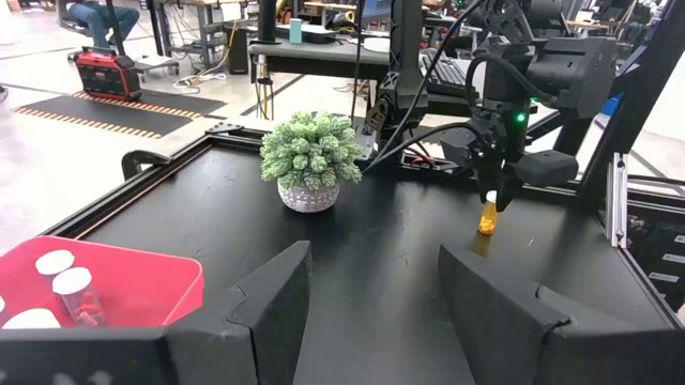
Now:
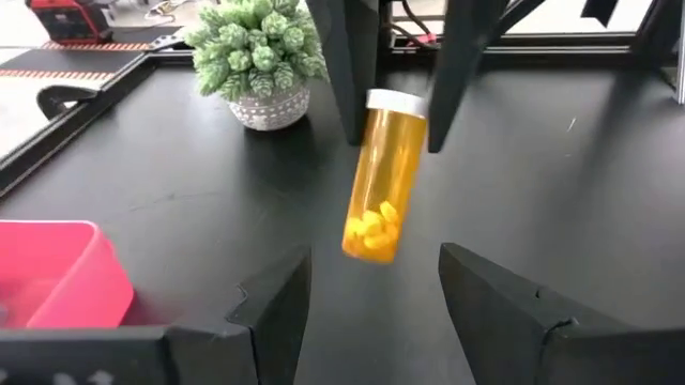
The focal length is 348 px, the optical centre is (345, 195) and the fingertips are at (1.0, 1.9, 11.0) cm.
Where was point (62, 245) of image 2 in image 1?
[167, 275]
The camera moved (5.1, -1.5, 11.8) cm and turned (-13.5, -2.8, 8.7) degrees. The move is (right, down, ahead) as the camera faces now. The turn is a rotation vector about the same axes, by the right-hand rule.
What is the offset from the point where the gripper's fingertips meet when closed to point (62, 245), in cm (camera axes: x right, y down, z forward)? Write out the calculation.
In image 1: (167, 275)
Lens distortion: small
With the camera's turn undone = (167, 275) rotated by (13.5, 2.8, -8.7) degrees = (201, 214)
Disparity in x = 201 − 62 = 139 px
Pixels from centre = 201 − 345 = -144 px
Depth = (focal length × move right − pixels from centre × move ahead) ÷ disparity = (348 × 5.1 − (-144) × 11.8) ÷ 139 = (1774.8 − (-1699.2)) ÷ 139 = 3474 ÷ 139 = 25.0 cm
Right of the camera ≈ -20.7 cm
Down from the camera ≈ 3.6 cm
From the fingertips = (right, down, depth) − fingertips = (-20.7, 3.6, 25.0) − (1.0, 1.9, 11.0) = (-21.7, 1.7, 14.0) cm
Between the fingers? no
